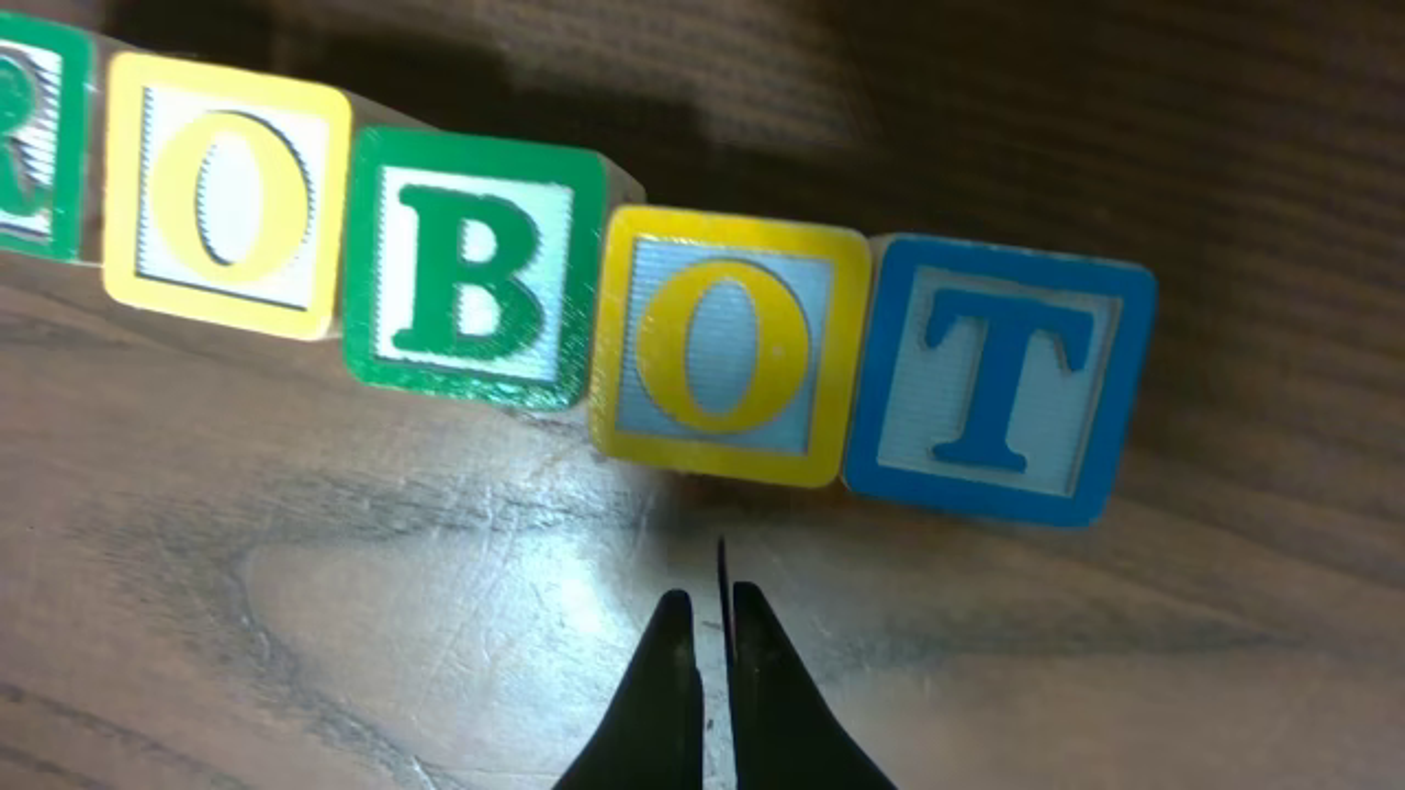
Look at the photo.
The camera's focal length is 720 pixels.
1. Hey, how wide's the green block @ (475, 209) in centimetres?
3.0 centimeters.
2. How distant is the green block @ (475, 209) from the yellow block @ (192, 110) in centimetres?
3.5 centimeters.
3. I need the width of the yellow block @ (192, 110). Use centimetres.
2.9 centimeters.
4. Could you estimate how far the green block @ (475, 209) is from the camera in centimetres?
8.1 centimeters.
